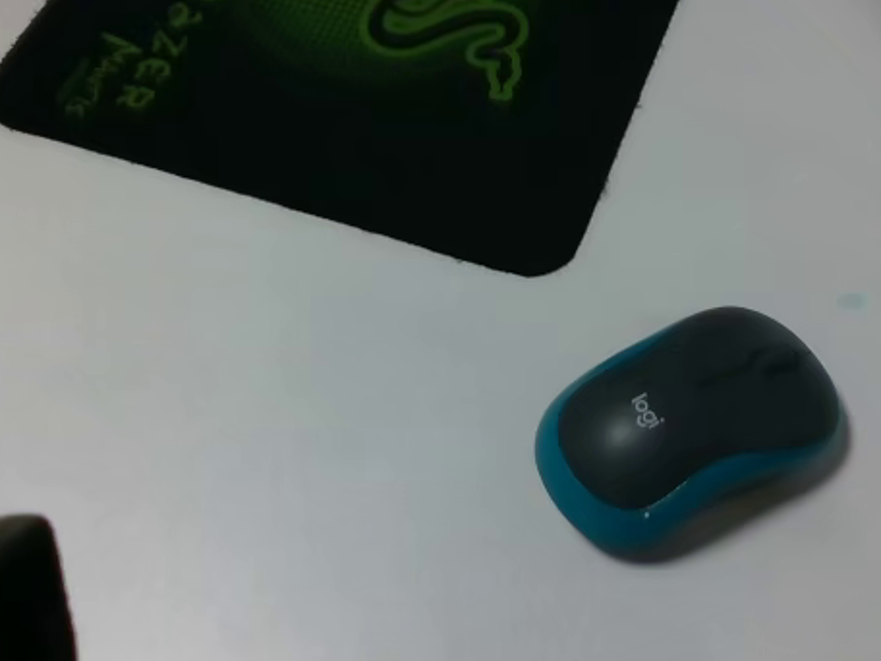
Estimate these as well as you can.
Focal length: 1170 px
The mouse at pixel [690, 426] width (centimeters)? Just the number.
5.4
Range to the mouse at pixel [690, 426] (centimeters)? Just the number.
33.7
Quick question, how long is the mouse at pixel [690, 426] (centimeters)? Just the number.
9.3
